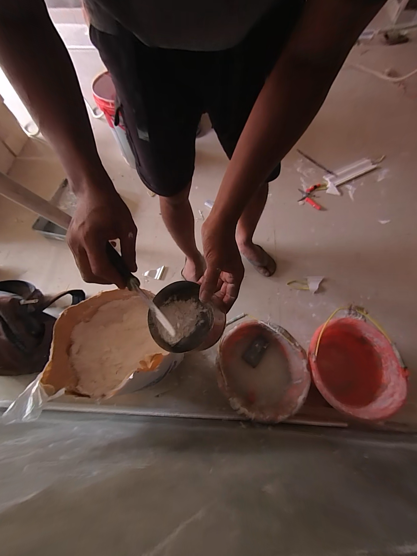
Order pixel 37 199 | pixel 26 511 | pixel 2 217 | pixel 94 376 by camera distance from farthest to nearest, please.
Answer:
pixel 2 217 > pixel 37 199 > pixel 94 376 > pixel 26 511

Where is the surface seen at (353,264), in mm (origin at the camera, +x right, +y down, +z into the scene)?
(719, -66, 1098)

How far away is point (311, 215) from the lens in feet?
3.968

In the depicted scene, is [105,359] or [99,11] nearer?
[99,11]

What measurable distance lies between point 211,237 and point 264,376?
2.081 ft

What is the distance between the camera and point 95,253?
27.8cm

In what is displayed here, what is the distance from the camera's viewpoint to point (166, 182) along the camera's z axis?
61.2 centimetres

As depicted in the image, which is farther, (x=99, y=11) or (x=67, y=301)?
(x=67, y=301)

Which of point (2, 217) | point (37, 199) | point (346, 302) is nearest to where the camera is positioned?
point (37, 199)

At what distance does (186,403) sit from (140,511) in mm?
649

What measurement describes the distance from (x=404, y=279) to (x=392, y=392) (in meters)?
0.644

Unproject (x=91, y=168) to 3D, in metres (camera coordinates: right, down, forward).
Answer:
(-0.160, -0.150, 0.302)

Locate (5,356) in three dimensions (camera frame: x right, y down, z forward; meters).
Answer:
(-0.654, 0.251, 0.713)

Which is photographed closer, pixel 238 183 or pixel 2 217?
pixel 238 183

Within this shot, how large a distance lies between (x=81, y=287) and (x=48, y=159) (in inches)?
46.26

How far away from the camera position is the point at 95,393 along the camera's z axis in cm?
47.6

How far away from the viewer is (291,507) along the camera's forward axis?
232 millimetres

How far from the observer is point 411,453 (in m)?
0.446

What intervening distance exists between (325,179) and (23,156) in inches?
75.04

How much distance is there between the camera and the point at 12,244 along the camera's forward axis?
3.993ft

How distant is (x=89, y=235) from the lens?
27.3 centimetres

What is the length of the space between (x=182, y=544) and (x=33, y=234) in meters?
1.616

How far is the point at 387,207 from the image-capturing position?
1.194m
